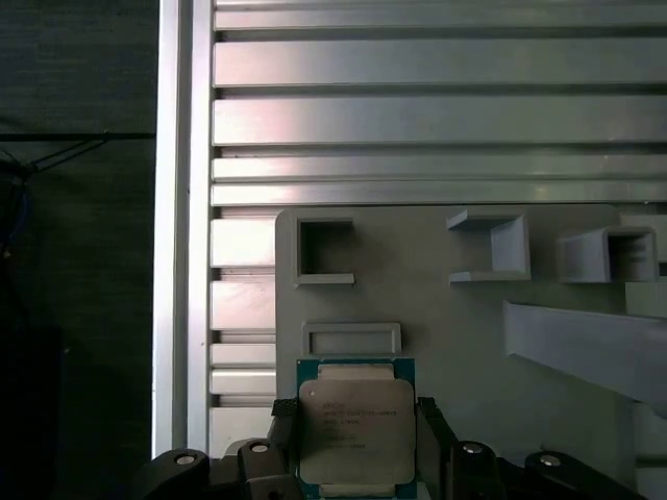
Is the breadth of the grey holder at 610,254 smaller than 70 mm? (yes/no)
Yes

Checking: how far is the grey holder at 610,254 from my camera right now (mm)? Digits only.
241

